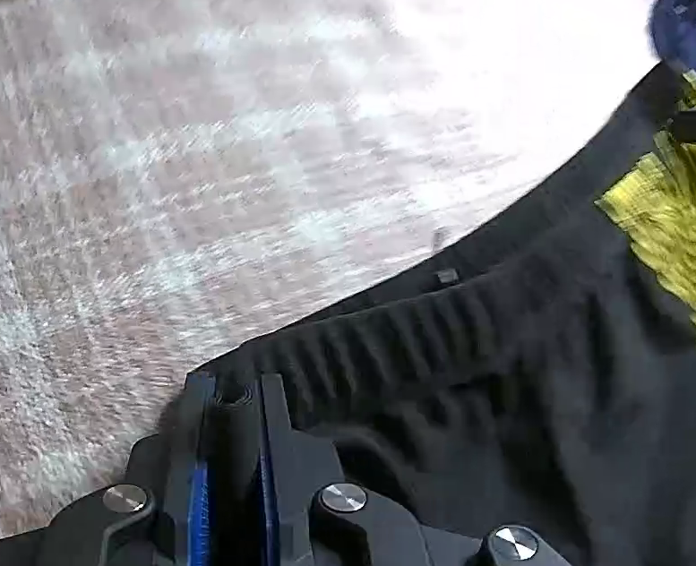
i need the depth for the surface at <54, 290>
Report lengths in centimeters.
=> The depth is 12.6 centimeters.
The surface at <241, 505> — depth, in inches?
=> It's 3.9 inches away.
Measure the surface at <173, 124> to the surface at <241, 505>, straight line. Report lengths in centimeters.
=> About 11.3 centimeters.
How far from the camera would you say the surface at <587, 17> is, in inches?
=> The depth is 11.3 inches.
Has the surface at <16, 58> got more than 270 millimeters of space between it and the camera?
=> no
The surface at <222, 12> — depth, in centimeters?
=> Around 18.0 centimeters.
